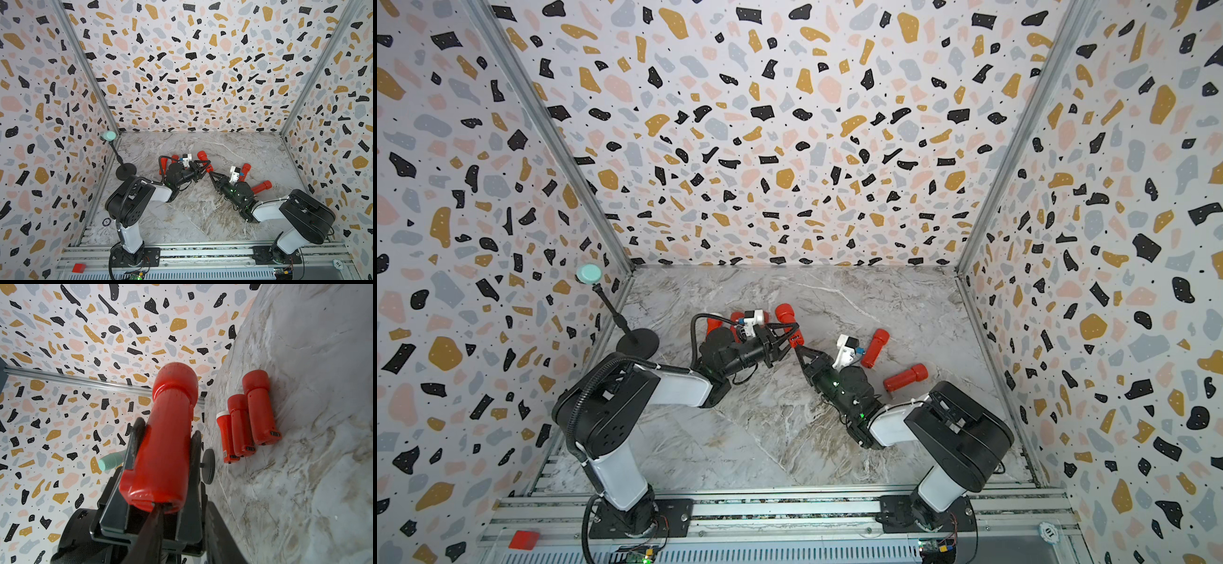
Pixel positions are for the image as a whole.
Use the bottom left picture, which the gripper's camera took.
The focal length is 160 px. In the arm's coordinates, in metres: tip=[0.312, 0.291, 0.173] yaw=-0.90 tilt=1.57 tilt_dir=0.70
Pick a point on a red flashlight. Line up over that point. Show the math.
Red flashlight: pixel (164, 465)
Going straight down, the gripper lands at: (185, 510)
Gap right in the picture ≈ 0.021 m (measured in the arm's xy plane; from this camera angle, the point appears left of the landing spot)
Gap up in the picture ≈ 0.009 m
Picture right, in the arm's axes = (cos(yaw), sin(yaw)) = (cos(-0.90), sin(-0.90)) = (0.622, -0.783)
Picture up, in the arm's axes = (-sin(yaw), cos(yaw)) = (0.783, 0.622)
Move = gap right × picture right + gap up × picture up = 0.021 × (0.622, -0.783) + 0.009 × (0.783, 0.622) = (0.020, -0.011) m
New position = tip + move = (0.312, 0.291) + (0.020, -0.011) = (0.332, 0.280) m
Length of the move = √(0.020² + (-0.011)²) = 0.023 m
Lined up already (within 0.02 m)? 0.023 ≥ 0.02, so no
